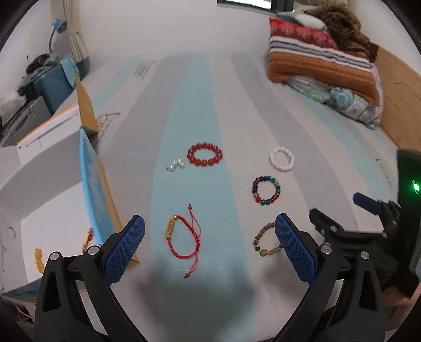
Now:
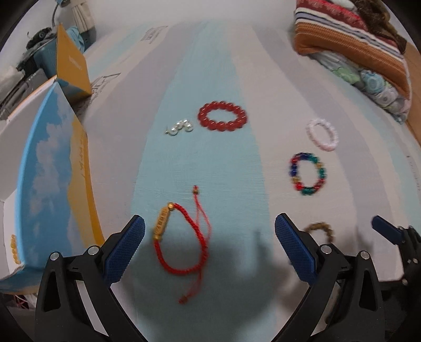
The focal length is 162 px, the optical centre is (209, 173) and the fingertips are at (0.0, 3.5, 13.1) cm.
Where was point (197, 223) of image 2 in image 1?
[192, 226]
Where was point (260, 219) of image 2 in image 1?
[232, 222]
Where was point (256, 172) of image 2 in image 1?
[229, 193]
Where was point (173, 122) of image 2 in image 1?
[171, 161]
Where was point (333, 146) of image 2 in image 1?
[289, 167]
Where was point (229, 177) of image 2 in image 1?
[211, 197]
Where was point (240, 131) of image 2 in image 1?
[217, 165]
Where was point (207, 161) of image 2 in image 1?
[196, 188]
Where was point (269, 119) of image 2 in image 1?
[239, 153]
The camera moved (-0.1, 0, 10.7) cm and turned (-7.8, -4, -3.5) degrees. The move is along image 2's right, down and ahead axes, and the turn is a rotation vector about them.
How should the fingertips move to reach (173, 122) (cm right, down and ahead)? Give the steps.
Same point in image 1: (171, 161)
Lens distortion: too large to triangulate
Depth ≈ 23.0 cm
Right of the camera ≈ -5.3 cm
Down from the camera ≈ -7.5 cm
Offset = (right, down, depth) − fingertips = (-5.3, -7.5, 23.0) − (0.0, 3.5, 13.1) = (-5.3, -11.0, 9.9) cm
If I closed now, would that point be between the fingertips? no
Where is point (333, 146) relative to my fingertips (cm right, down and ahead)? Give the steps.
Same point in image 1: (289, 167)
Lens distortion: too large to triangulate
Depth ≈ 20.9 cm
Right of the camera ≈ 20.8 cm
Down from the camera ≈ -4.5 cm
Offset = (right, down, depth) − fingertips = (20.8, -4.5, 20.9) − (0.0, 3.5, 13.1) = (20.8, -8.0, 7.8) cm
If I closed now, would that point be between the fingertips? no
